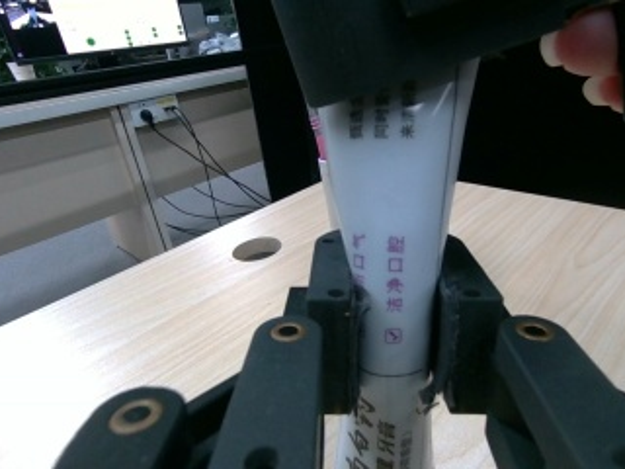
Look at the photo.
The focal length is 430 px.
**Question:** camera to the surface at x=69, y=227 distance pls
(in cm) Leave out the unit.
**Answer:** 145.9

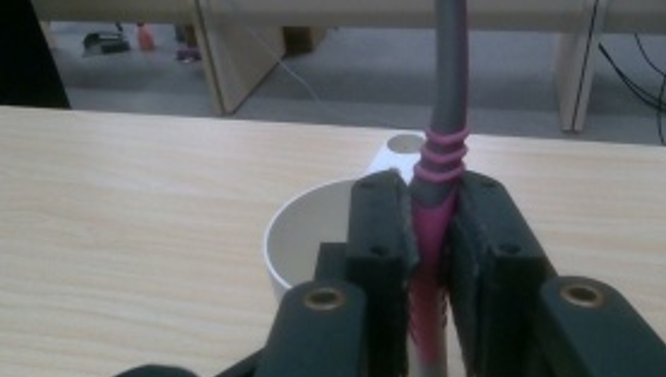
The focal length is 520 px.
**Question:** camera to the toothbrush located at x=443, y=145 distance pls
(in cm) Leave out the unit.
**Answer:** 8.8

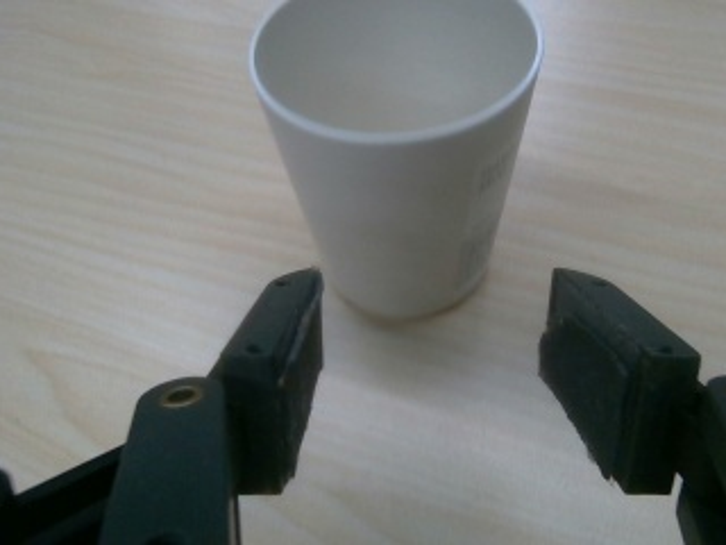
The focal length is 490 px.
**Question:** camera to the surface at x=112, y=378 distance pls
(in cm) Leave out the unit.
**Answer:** 19.5

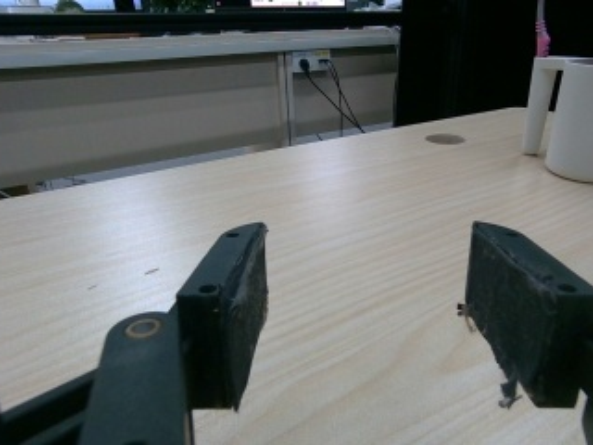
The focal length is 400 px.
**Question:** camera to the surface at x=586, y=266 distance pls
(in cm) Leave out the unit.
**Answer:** 22.4

